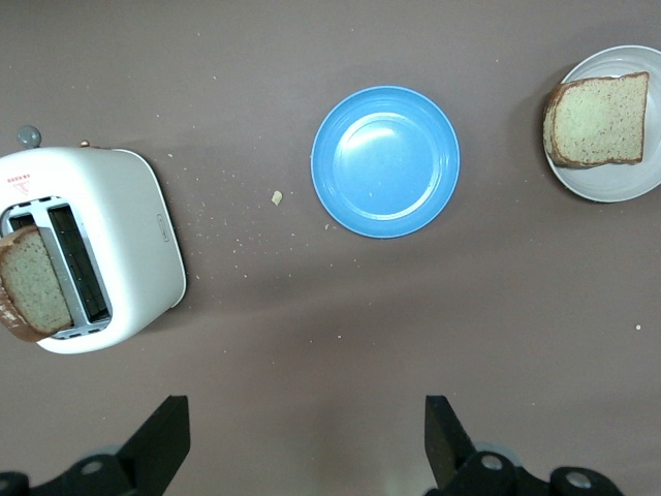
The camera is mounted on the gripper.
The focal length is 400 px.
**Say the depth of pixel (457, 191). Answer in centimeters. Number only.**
57

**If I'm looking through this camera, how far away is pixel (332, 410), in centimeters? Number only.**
63

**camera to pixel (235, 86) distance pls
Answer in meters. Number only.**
0.54

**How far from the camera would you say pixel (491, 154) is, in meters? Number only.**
0.56

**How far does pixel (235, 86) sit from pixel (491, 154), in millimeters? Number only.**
362

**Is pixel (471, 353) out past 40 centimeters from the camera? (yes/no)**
yes

